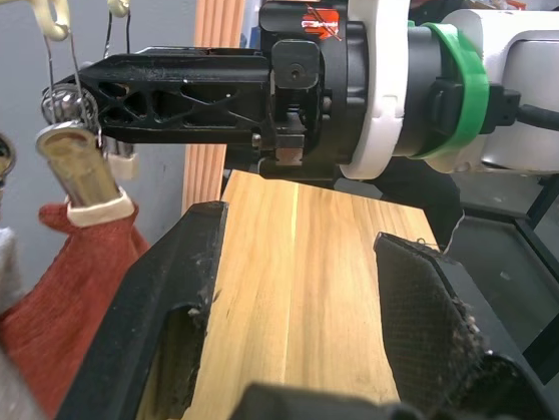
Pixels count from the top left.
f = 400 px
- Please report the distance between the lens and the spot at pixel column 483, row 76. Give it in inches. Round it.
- 5 inches.
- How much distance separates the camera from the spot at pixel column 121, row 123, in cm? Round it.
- 12 centimetres.
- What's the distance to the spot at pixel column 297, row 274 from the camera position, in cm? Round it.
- 43 centimetres.
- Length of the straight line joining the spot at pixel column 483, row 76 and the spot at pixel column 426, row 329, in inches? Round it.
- 3 inches.
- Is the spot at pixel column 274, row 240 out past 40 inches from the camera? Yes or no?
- No.
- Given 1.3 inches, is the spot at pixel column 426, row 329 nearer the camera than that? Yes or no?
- No.
